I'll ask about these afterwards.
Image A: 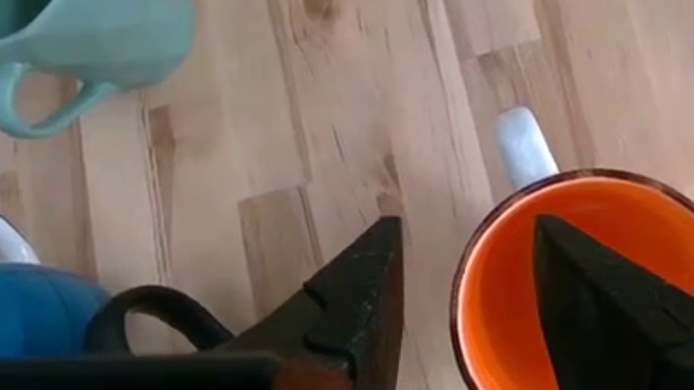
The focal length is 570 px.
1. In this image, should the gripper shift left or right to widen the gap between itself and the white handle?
Left
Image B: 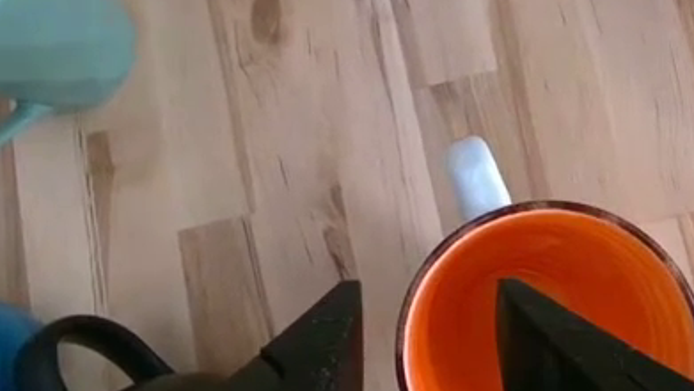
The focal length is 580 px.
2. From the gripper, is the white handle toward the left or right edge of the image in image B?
Right
